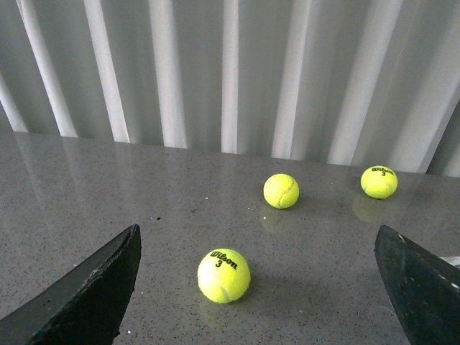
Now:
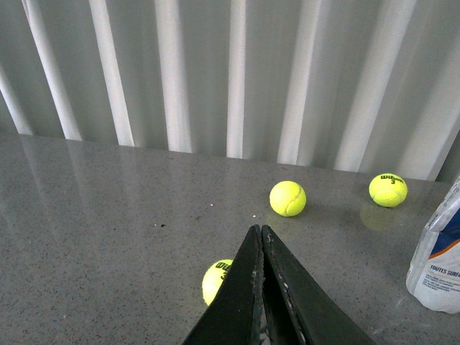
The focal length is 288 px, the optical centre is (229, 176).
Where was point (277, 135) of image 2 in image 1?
[270, 130]
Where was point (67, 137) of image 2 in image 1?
[62, 134]
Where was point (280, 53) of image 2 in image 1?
[273, 49]
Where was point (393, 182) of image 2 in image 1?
[384, 174]
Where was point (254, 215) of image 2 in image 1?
[248, 208]
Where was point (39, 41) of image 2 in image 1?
[33, 38]
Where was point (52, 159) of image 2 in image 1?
[48, 155]
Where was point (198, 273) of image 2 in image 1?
[194, 263]
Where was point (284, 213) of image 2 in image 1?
[278, 205]
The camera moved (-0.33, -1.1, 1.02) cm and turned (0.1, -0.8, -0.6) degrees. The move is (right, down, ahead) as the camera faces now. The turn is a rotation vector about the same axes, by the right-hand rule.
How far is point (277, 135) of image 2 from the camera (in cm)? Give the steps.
Same point in image 1: (270, 130)
Lens distortion: small
Corrected for the turn = (270, 130) rotated by (-0.1, 0.8, 0.6) degrees = (275, 131)
Parallax in y = 131 − 135 = -4 px, too small to triangulate
Depth ≈ 70.0 cm
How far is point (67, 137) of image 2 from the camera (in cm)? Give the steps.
Same point in image 1: (62, 134)
Lens distortion: small
Corrected for the turn = (62, 134) rotated by (-0.1, 0.8, 0.6) degrees = (68, 133)
Parallax in y = 133 − 137 = -4 px, too small to triangulate
Depth ≈ 80.6 cm
